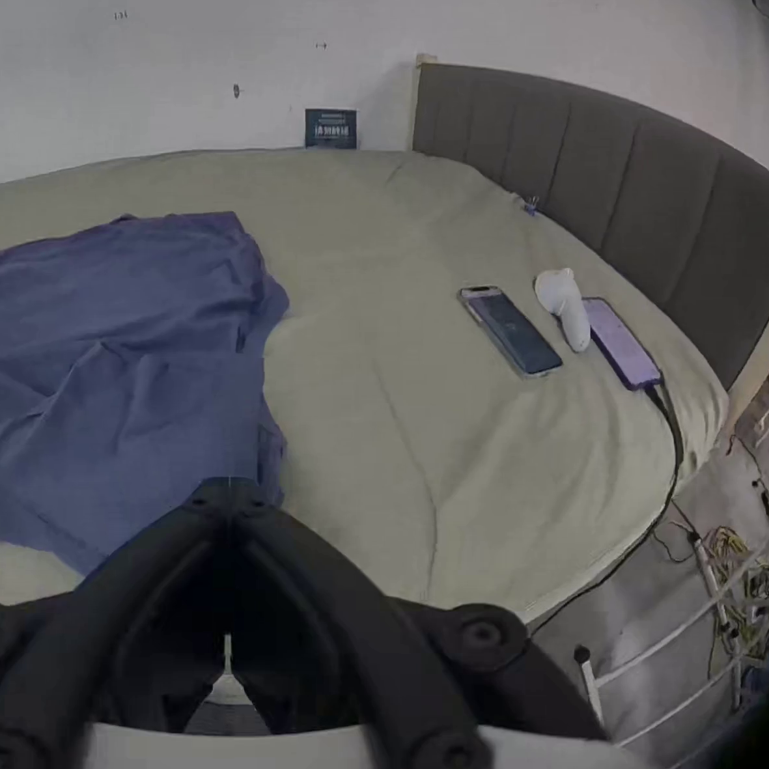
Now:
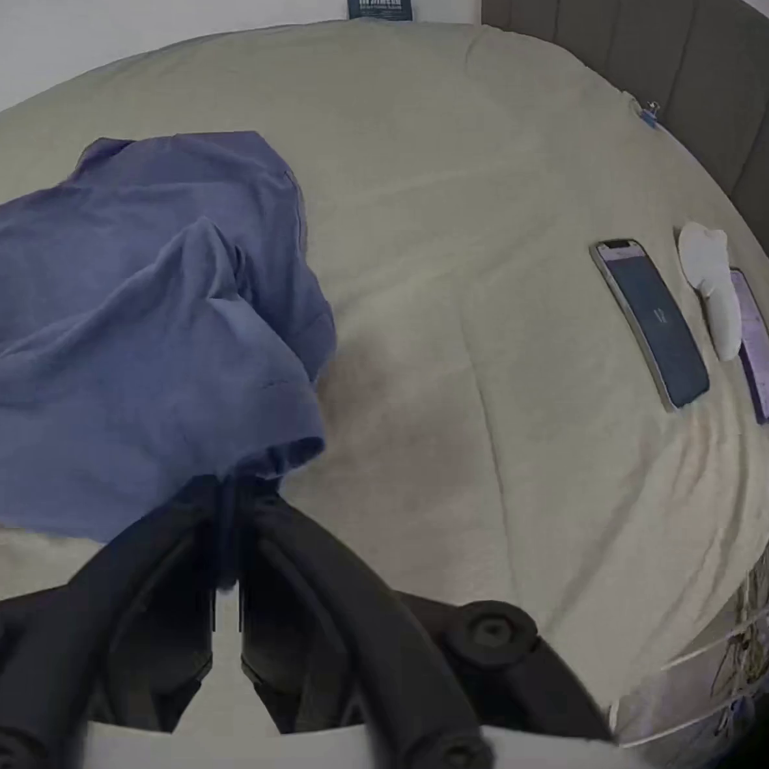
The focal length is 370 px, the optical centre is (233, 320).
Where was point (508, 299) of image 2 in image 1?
[392, 316]
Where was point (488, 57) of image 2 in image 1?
[407, 177]
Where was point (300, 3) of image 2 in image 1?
[268, 130]
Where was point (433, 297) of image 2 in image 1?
[342, 315]
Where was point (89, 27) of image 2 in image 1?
[95, 126]
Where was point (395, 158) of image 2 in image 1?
[324, 244]
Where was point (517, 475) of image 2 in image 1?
[403, 400]
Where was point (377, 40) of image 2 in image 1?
[324, 165]
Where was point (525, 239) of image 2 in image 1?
[407, 287]
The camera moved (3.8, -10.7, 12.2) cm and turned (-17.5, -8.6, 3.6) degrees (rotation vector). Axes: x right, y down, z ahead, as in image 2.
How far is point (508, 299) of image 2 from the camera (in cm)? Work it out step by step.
Match in image 1: (392, 316)
Lens distortion: too large to triangulate
Depth by eye ≈ 19.3 cm
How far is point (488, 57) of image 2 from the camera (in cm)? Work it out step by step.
Match in image 1: (407, 177)
Lens distortion: too large to triangulate
Depth by eye ≈ 40.0 cm
